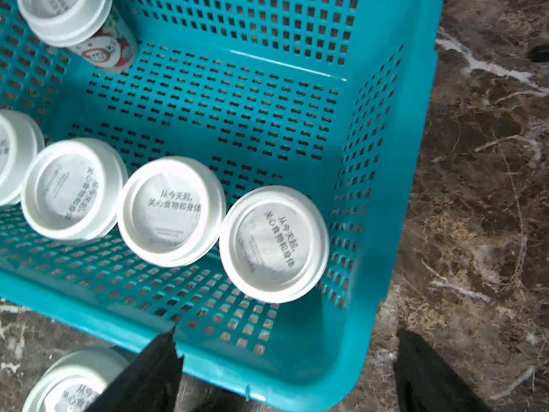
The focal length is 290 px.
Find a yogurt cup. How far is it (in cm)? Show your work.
Position in the image: (274, 233)
Edges: (219, 244), (328, 244)
Size in the image = 328 - 219 = 109 px
Real size ~ 6.9 cm
Depth = focal length * real size / size in the image = 290 * 6.9 / 109 = 18.4 cm
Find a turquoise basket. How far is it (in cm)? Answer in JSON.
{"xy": [276, 82], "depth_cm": 29.2}
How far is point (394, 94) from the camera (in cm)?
18.4
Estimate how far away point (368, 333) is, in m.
0.15
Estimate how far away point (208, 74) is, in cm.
29.9
